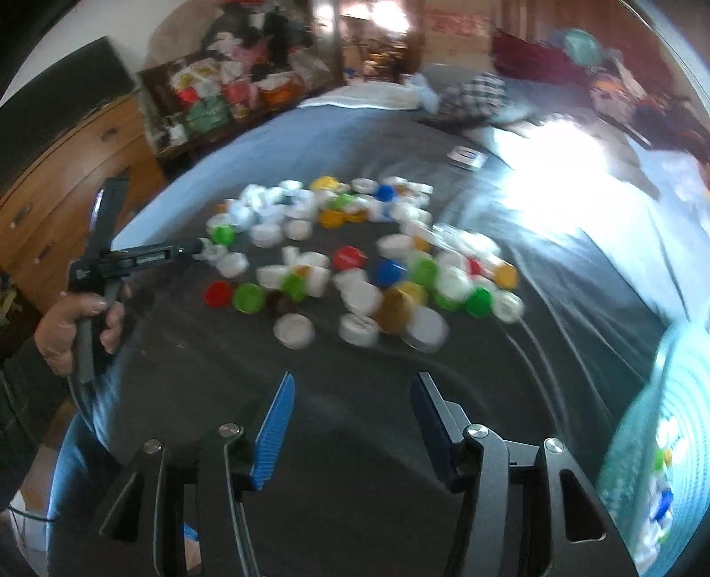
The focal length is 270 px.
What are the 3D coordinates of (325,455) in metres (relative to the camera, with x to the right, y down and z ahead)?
(-0.017, 0.108, 0.177)

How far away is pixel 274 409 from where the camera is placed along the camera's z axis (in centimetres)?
8.8

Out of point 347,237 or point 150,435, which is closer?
point 150,435

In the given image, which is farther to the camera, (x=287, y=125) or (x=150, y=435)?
(x=287, y=125)

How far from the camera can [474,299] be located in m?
0.240

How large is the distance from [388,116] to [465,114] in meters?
0.232

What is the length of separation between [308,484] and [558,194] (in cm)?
59.5

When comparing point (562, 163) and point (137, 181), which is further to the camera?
point (137, 181)

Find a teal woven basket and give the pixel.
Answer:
(639, 444)

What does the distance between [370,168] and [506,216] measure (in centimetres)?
24.4

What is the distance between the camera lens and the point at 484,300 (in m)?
0.237

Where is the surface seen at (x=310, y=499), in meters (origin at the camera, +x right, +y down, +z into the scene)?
(-0.027, 0.137, 0.158)

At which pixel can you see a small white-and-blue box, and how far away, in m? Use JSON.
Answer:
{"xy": [466, 156], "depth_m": 0.452}

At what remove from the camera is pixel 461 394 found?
0.663 ft

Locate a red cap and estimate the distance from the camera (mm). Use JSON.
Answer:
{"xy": [349, 258], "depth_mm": 281}

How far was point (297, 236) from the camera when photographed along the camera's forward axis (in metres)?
0.323

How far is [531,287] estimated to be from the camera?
0.879 ft

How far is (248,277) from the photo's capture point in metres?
0.287

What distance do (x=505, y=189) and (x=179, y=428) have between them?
577 mm

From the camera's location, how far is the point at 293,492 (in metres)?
0.161
